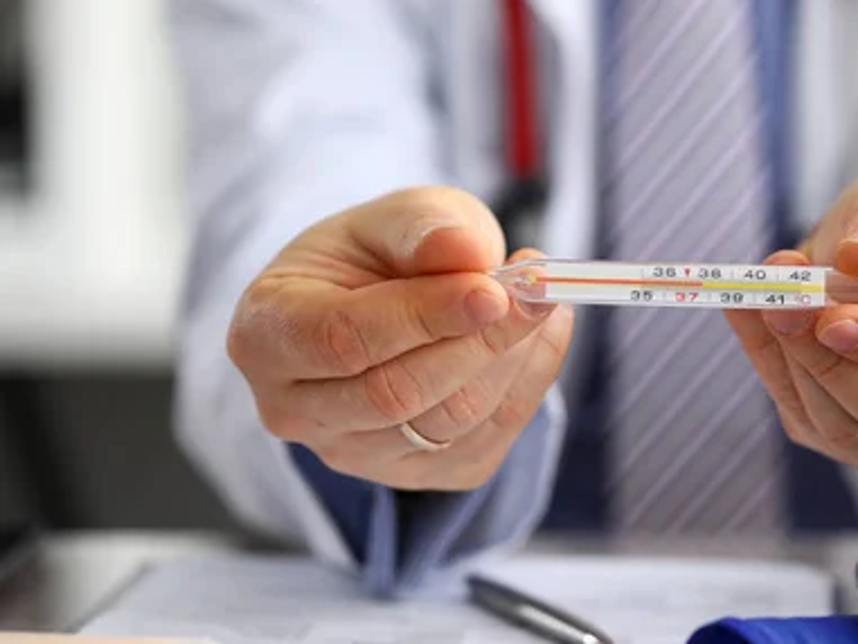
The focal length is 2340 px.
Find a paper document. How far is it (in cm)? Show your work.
Location: (458, 638)
Edges: (86, 631), (829, 611)
Apparent size = √((829 - 86)² + (631 - 611)²) = 743 px
True size ≈ 22.5 cm
Depth = focal length · true size / apparent size = 2340 · 22.5 / 743 = 70.9 cm
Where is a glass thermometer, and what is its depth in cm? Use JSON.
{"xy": [692, 287], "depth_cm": 64.1}
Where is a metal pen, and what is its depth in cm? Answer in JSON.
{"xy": [539, 615], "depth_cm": 70.3}
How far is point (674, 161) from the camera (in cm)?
91.6
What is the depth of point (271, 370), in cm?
67.0
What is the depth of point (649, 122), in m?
0.923
